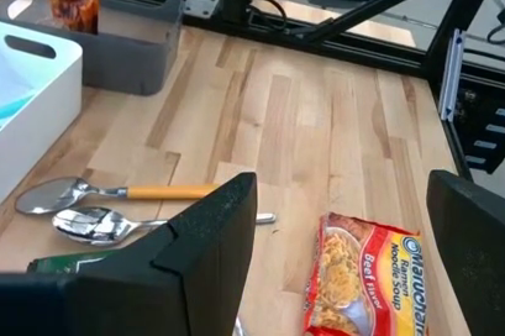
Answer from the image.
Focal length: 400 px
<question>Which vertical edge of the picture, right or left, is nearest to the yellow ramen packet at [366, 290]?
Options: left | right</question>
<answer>right</answer>
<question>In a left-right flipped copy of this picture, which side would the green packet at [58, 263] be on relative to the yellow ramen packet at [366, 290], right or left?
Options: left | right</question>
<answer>right</answer>
